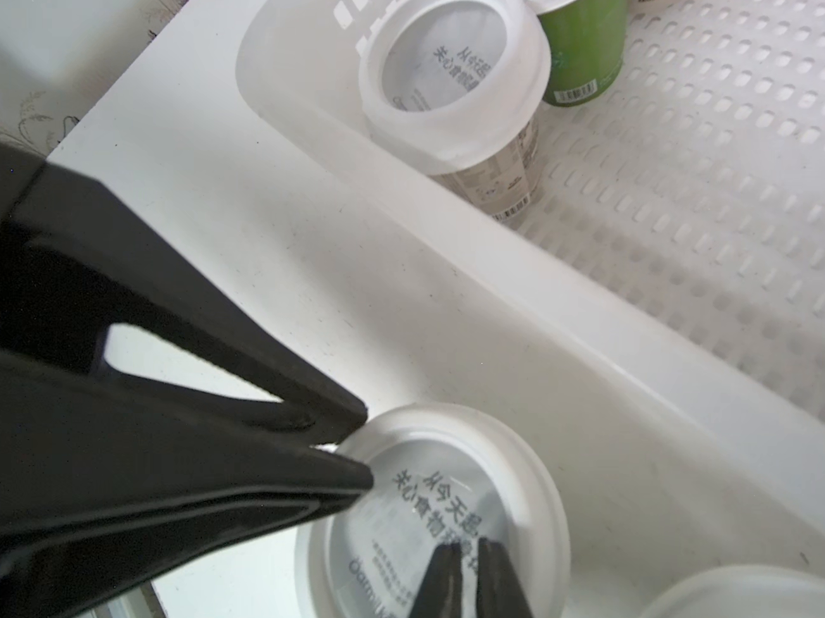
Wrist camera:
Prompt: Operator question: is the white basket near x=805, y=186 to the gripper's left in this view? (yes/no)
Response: No.

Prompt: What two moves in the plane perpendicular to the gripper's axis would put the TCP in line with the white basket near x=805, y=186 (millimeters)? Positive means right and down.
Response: [145, -56]

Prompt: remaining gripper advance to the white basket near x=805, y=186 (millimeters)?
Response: 124

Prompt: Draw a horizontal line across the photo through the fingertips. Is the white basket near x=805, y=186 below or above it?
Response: Above.

